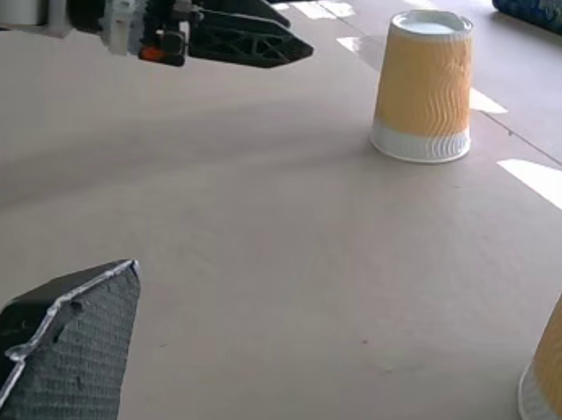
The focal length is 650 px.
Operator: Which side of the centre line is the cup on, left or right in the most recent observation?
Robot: right
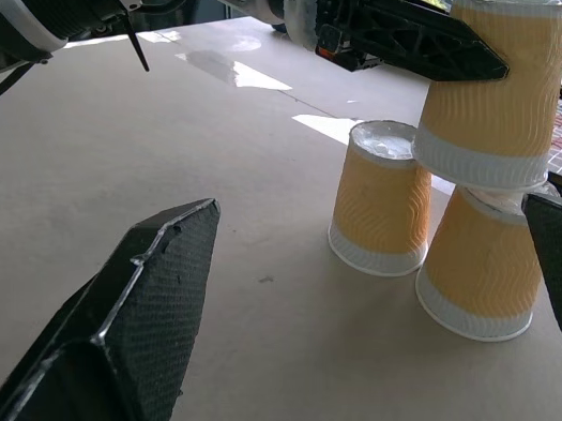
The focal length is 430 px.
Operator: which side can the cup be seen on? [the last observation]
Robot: right
